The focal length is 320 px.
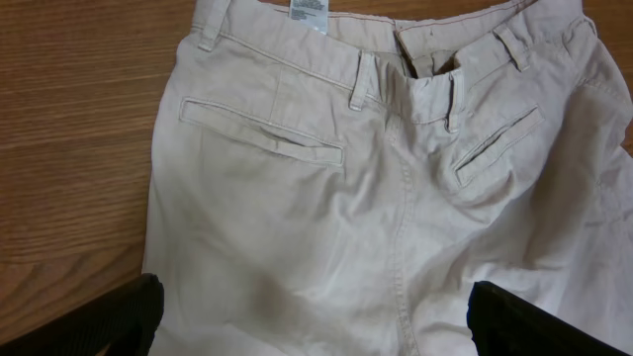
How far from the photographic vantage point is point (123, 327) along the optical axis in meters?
0.08

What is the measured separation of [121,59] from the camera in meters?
0.27

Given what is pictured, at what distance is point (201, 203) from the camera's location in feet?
0.88

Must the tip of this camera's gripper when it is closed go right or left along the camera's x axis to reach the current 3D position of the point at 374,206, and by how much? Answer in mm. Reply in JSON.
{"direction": "right", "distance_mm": 53}

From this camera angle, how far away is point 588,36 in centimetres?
35.4

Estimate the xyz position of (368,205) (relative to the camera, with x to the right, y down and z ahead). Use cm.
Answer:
(4.6, 2.4, 29.5)

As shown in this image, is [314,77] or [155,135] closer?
[155,135]

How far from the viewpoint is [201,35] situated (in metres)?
0.28

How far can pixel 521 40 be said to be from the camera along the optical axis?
33.7 centimetres

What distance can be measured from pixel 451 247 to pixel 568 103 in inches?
8.49

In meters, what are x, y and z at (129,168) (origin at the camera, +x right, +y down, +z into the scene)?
(-0.155, -0.009, 0.261)

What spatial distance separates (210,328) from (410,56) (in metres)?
0.31

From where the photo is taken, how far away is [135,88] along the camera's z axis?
0.873 ft

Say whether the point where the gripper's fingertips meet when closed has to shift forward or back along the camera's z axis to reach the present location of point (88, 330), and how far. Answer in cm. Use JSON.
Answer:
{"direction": "back", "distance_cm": 3.0}

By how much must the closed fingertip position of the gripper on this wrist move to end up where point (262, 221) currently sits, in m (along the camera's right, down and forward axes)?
(-0.047, 0.002, 0.182)

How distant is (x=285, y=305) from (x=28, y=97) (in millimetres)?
263

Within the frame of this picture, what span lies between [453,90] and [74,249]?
346 mm

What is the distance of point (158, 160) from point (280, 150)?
10.1 centimetres

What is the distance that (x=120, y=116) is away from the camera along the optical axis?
10.31 inches

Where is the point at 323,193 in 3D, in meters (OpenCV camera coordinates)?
(0.005, 0.013, 0.290)

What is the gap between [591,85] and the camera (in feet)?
1.16

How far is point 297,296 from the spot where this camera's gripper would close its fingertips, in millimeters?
191

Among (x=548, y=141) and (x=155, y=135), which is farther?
(x=548, y=141)

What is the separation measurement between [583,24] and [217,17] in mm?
392
